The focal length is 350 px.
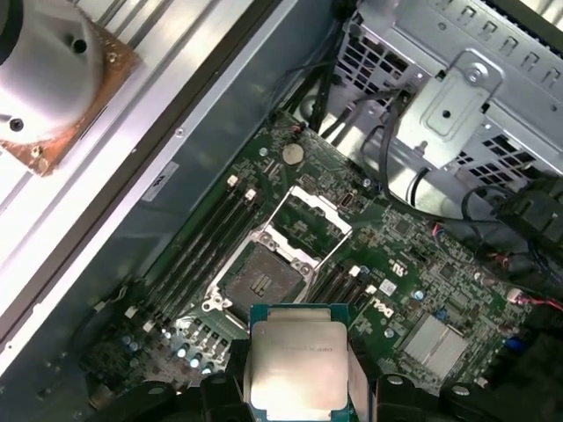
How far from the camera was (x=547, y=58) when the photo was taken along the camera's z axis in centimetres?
25.0

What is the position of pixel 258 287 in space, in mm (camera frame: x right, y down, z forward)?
(-20, 67, 321)

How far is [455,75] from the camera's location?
0.822ft

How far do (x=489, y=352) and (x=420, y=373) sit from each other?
2.66 inches

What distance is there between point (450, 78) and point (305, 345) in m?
0.216

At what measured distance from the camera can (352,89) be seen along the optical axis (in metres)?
0.349

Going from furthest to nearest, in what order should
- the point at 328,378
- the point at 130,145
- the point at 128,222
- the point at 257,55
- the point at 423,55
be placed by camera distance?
the point at 130,145
the point at 423,55
the point at 128,222
the point at 257,55
the point at 328,378

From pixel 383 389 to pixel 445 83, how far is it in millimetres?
226

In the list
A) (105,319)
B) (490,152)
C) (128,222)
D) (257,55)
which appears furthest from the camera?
(105,319)

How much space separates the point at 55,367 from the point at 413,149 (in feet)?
1.003

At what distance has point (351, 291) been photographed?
31.7cm

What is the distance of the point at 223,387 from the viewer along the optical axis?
0.340 ft

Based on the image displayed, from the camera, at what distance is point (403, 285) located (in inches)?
12.72

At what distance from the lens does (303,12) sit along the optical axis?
227 mm

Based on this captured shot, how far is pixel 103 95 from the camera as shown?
34.5 cm

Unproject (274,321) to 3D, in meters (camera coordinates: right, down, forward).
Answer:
(-0.003, 0.047, 0.155)

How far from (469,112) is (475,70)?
1.25 inches

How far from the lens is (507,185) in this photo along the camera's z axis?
0.312m

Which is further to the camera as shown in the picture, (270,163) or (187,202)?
(270,163)

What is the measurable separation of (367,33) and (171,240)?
24.1 cm

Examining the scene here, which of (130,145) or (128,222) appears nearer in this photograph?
(128,222)

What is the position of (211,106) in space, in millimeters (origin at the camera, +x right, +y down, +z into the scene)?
(-35, -56, 181)

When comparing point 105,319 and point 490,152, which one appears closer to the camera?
point 490,152
